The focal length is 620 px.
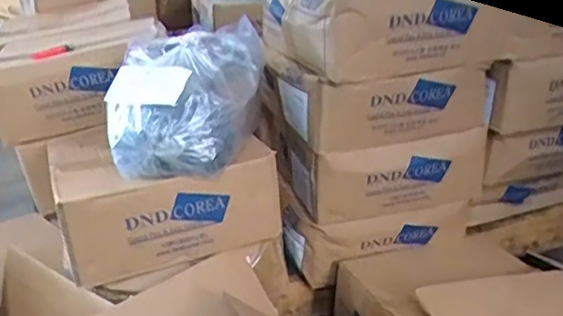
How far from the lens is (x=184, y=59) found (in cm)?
95.3

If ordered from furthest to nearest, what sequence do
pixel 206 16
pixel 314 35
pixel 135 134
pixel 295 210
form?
pixel 206 16
pixel 295 210
pixel 314 35
pixel 135 134

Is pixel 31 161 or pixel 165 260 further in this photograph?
pixel 31 161

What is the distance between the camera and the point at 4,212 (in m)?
2.02

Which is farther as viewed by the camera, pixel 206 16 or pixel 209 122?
pixel 206 16

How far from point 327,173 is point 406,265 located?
0.800ft

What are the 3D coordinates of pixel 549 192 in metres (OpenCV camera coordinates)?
(0.518, 0.066, 1.187)

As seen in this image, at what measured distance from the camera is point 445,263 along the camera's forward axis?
1.16 meters

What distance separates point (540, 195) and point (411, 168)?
0.33 m

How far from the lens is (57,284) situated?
95.7 centimetres

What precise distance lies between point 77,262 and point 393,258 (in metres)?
0.54

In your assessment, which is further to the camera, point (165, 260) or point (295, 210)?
point (295, 210)

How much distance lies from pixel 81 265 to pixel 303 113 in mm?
424

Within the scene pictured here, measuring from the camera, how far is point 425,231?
109.9 cm

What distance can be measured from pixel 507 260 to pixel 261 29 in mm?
645

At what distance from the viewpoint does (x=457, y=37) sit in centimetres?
106.8

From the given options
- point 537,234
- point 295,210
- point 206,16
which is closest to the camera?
point 295,210

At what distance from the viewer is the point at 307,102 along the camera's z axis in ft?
3.29

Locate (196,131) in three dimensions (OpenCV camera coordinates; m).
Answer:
(-0.119, -0.038, 0.868)

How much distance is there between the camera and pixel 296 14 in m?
1.02

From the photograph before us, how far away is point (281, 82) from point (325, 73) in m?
0.11

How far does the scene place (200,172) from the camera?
2.926ft

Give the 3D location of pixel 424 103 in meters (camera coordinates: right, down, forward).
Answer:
(0.247, -0.094, 1.065)
